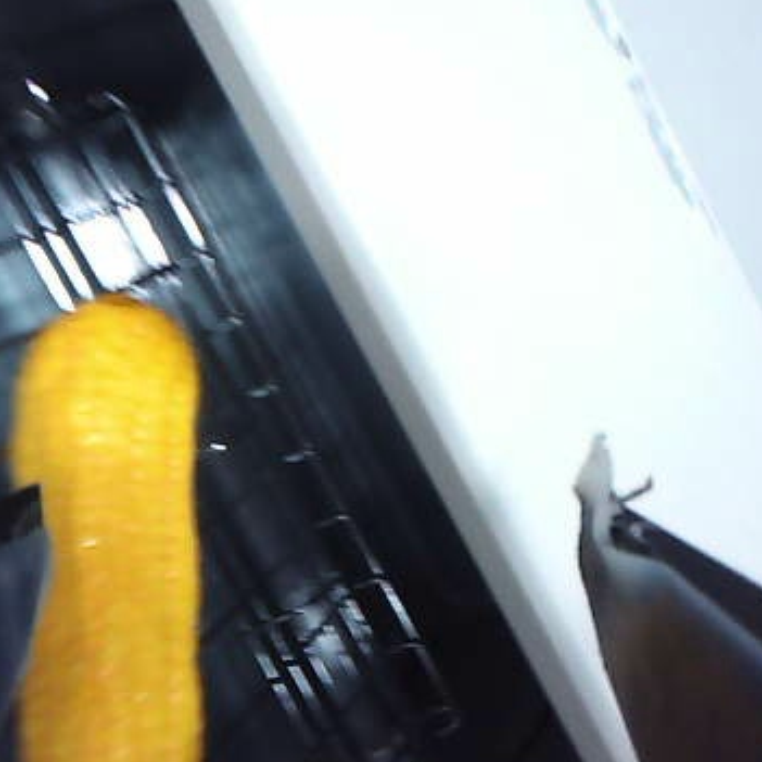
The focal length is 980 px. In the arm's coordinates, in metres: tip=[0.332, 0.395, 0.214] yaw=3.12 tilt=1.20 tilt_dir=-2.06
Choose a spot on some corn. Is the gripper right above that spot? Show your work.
Corn: at (116, 569)
Spot straight below the gripper: (320, 513)
Error right in the image: about 0.028 m (measured in the arm's xy plane; from this camera angle, the point appears left of the landing spot)
Error up in the image: about 0.020 m (measured in the arm's xy plane; from this camera angle, the point appears below the landing spot)
Image right, in the arm's axes = (cos(yaw), sin(yaw)) = (cos(3.12), sin(3.12)) = (-1.000, 0.022)
Image up, in the arm's axes = (-sin(yaw), cos(yaw)) = (-0.022, -1.000)
Move = error right * image right + error up * image up = 0.028 * (-1.000, 0.022) + 0.020 * (-0.022, -1.000) = (-0.028, -0.019) m
Target = tip + move = (0.332, 0.395) + (-0.028, -0.019) = (0.304, 0.376) m
Distance to move = sqrt((-0.028)^2 + (-0.019)^2) = 0.034 m
Lined up (within 0.02 m)? 0.034 >= 0.02, so no
